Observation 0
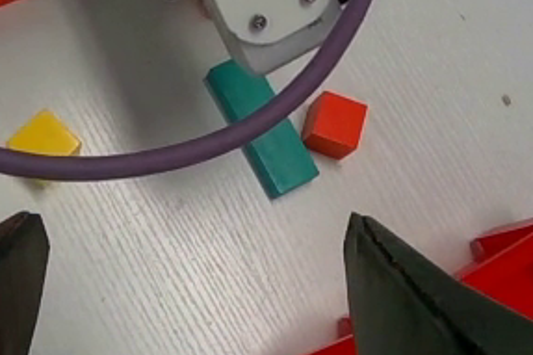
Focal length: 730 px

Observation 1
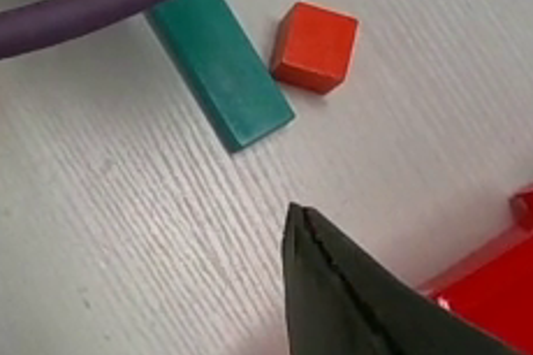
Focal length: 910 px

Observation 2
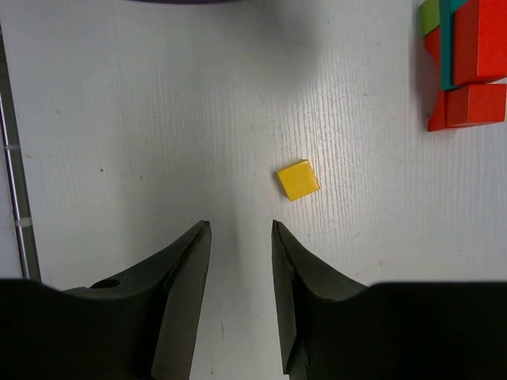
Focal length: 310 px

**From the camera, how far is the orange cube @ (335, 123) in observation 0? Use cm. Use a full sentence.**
From where the picture was taken, the orange cube @ (335, 123) in observation 0 is about 37.1 cm away.

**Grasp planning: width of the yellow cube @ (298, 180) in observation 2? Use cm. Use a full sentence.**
The real width of the yellow cube @ (298, 180) in observation 2 is roughly 2.7 cm.

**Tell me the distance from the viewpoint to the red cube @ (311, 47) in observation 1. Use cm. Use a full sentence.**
The red cube @ (311, 47) in observation 1 has a depth from the camera of 33.5 cm.

